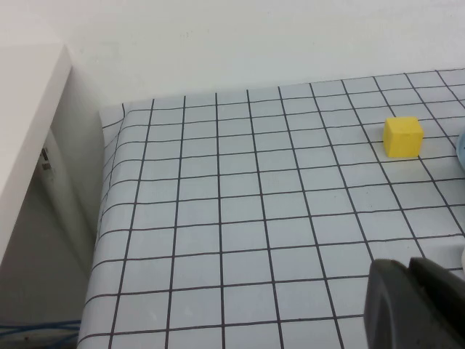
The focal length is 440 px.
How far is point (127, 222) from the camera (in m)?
0.498
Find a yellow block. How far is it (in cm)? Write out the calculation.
Location: (402, 136)
Opposite edges: (403, 117), (403, 157)
Span in pixels = 157 - 117 = 40 px
Physical span ≈ 5.0 cm
Depth = focal length × physical span / span in pixels = 440 × 5.0 / 40 = 55.0 cm
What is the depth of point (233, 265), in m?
0.443
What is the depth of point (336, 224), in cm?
47.8
